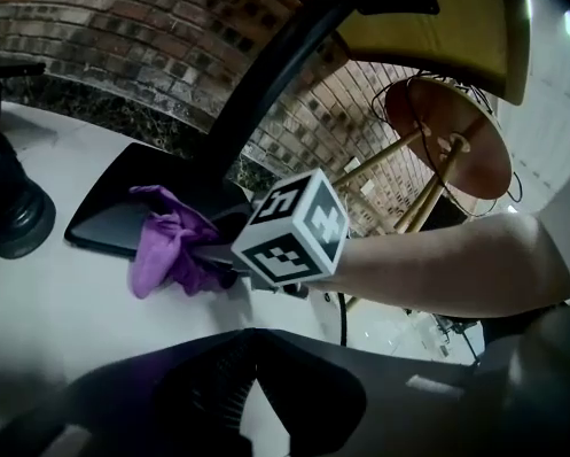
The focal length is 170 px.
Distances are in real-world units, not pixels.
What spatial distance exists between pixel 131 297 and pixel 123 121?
601 millimetres

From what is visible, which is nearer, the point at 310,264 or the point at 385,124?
the point at 310,264

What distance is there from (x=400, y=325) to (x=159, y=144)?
1452 millimetres

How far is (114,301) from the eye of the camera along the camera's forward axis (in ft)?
0.432

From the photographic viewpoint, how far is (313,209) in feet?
0.431

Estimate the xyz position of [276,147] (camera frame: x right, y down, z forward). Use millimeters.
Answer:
(-27, -346, 714)

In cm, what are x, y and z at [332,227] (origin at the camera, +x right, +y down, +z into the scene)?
(4.0, -0.1, 14.9)

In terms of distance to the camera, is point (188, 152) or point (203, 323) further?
point (188, 152)

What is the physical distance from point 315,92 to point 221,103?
1.214ft

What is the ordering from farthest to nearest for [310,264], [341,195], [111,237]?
[341,195], [111,237], [310,264]

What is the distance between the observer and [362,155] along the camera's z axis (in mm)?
928

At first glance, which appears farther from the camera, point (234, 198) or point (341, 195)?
point (341, 195)

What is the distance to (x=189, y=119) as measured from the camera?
500 mm

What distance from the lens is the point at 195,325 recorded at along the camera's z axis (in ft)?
0.619

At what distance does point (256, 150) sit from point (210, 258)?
605 mm

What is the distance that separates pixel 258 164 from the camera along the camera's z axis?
71.5 centimetres

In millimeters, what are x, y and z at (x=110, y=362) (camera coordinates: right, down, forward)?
(-168, 132, 87)

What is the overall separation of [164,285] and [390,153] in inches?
34.53

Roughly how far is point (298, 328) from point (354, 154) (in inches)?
35.79

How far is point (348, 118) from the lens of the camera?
29.39 inches

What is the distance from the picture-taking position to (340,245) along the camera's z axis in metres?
0.157

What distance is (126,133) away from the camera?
0.403 meters

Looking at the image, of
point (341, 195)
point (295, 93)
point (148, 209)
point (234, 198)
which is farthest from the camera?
point (341, 195)
